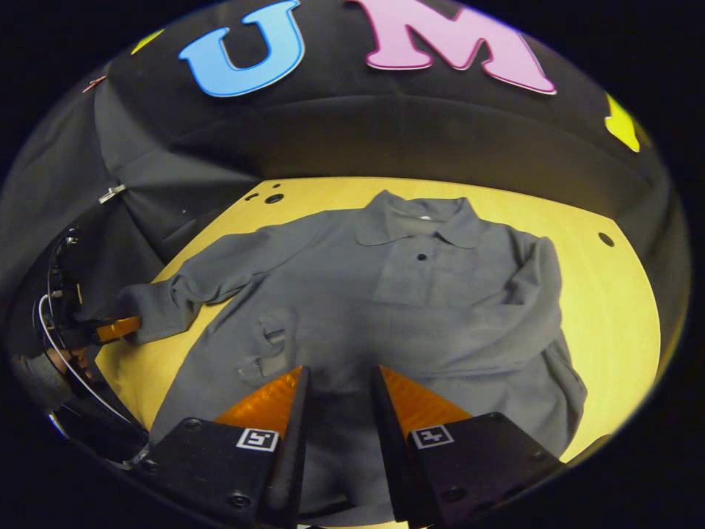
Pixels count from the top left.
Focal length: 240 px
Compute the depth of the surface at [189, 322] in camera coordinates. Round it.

28 cm.

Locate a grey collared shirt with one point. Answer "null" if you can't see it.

[418, 308]

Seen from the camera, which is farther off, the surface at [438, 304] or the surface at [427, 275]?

The surface at [427, 275].

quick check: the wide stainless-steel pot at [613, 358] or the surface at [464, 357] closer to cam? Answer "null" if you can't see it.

null

